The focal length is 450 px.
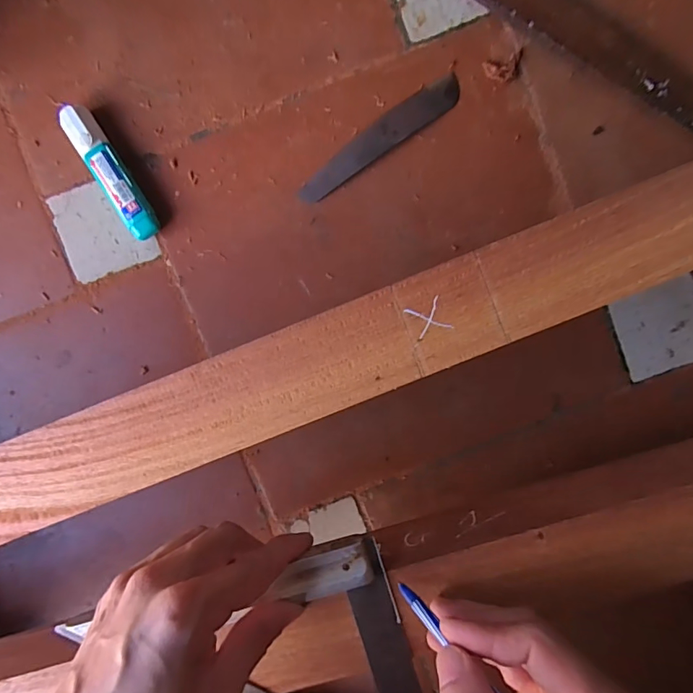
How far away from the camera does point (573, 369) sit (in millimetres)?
359

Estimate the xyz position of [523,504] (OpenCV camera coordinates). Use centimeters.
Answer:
(11.1, 9.9, 28.5)

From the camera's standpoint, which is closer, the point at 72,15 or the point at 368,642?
the point at 368,642

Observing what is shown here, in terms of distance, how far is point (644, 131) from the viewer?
0.338 m

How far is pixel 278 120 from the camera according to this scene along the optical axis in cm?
34.8

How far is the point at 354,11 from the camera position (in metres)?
0.342

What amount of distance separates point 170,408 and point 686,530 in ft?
0.980

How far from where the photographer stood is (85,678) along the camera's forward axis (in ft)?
0.639

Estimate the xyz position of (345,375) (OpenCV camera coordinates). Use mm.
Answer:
(-1, 16, 252)

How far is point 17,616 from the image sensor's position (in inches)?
14.40

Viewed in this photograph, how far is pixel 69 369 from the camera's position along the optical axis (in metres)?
0.359

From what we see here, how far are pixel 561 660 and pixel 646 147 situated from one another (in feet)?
1.112

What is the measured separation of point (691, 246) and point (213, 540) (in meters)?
0.304

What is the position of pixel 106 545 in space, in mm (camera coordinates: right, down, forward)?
(-202, 167, 373)

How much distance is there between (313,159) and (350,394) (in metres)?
0.197

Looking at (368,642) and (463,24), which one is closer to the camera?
(368,642)

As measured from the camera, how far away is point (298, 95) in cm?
34.7

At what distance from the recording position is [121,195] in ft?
1.099

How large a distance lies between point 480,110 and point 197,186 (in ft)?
0.725

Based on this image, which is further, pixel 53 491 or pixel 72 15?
pixel 72 15

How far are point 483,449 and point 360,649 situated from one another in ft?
0.555
